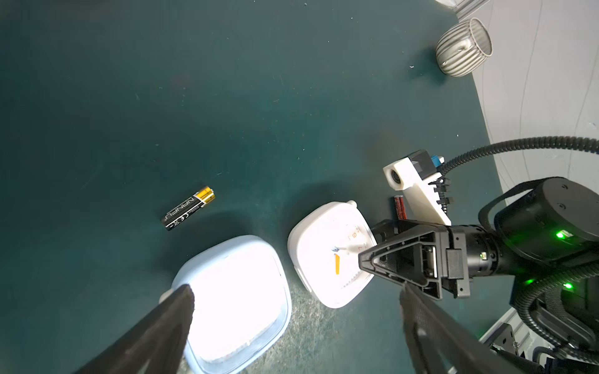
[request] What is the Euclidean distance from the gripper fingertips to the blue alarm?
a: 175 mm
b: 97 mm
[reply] b
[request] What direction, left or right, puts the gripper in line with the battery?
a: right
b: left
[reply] b
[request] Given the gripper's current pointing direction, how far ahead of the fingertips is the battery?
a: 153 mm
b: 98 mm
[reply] b
